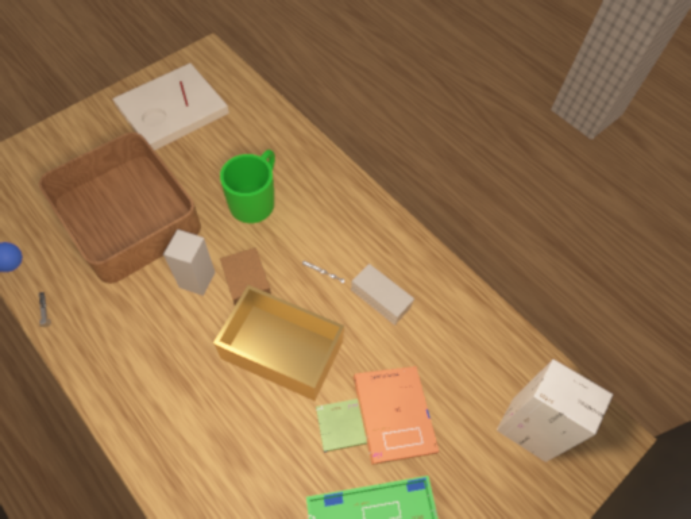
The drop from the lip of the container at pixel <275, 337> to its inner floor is 5 cm.
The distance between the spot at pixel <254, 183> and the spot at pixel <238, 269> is 15 cm.
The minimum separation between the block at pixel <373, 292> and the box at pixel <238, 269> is 11 cm.
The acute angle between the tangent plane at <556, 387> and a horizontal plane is 0 deg.
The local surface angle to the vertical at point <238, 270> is 90 deg.
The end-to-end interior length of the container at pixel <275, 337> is 12 cm.
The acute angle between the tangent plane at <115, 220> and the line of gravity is 90 deg.
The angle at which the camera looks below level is 61 deg.
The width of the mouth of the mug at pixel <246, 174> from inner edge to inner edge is 6 cm.
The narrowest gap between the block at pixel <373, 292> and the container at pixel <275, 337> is 6 cm.
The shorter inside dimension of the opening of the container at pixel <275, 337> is 7 cm.
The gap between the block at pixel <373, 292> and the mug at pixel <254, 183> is 16 cm.
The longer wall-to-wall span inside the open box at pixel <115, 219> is 17 cm.
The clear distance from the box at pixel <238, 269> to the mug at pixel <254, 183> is 5 cm.
